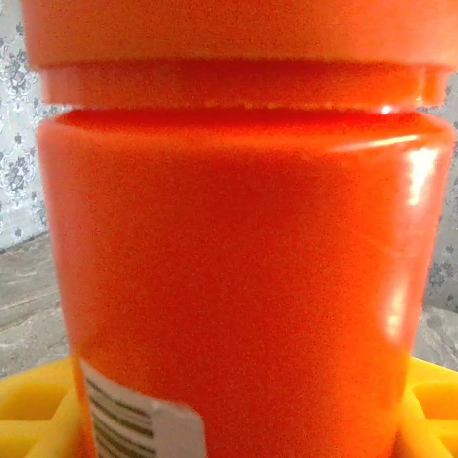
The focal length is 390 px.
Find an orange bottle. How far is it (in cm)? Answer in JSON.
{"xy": [246, 169], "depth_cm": 3.8}
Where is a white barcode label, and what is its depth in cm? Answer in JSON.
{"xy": [136, 425], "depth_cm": 5.0}
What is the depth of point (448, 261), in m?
0.649
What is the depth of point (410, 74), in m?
0.042
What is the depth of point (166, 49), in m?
0.038
